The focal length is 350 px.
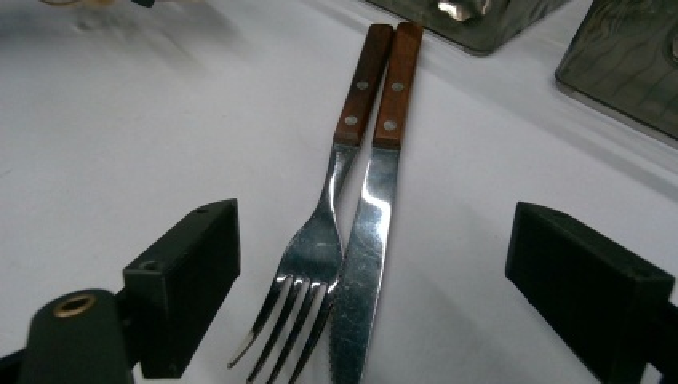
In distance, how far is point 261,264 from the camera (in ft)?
0.43

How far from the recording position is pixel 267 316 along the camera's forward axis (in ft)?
0.39

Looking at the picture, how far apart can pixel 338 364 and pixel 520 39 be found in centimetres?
21.1

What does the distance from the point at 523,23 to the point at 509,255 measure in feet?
0.58

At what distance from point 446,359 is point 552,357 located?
1.28 inches

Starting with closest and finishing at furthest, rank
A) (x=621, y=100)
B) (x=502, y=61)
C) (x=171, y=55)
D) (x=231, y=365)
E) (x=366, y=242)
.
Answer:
(x=231, y=365)
(x=366, y=242)
(x=621, y=100)
(x=502, y=61)
(x=171, y=55)

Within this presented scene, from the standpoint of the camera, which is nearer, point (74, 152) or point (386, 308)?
point (386, 308)

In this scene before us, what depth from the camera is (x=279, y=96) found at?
0.19 m

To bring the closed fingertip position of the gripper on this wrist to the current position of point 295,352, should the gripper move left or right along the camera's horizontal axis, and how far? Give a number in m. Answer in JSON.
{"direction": "left", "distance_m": 0.023}

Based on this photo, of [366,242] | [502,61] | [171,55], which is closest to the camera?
[366,242]

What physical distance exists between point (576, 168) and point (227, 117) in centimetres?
16.8

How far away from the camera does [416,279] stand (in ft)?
0.41

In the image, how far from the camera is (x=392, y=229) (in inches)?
5.44

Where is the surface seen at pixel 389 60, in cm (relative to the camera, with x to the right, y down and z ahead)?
(2.8, -7.2, 19.0)

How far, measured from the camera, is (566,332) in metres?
0.07

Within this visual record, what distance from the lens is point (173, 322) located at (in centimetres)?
6.2

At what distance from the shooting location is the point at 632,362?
6.3cm

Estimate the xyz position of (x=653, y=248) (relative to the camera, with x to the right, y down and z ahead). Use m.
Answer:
(0.117, 0.021, 0.128)

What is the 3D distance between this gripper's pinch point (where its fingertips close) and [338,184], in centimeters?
3.9

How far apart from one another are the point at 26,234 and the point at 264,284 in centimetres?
10.8

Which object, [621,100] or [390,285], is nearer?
[390,285]

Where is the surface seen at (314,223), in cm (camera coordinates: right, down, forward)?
(-1.0, 1.2, 13.8)

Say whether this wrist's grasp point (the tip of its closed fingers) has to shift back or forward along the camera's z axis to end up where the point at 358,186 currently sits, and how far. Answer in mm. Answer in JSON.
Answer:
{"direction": "forward", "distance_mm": 39}

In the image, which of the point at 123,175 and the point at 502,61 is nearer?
the point at 123,175

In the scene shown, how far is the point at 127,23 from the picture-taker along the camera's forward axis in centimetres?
25.1

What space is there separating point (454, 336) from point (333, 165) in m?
0.08

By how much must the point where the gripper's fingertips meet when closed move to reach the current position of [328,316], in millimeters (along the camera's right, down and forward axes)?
(-12, 36, 6)
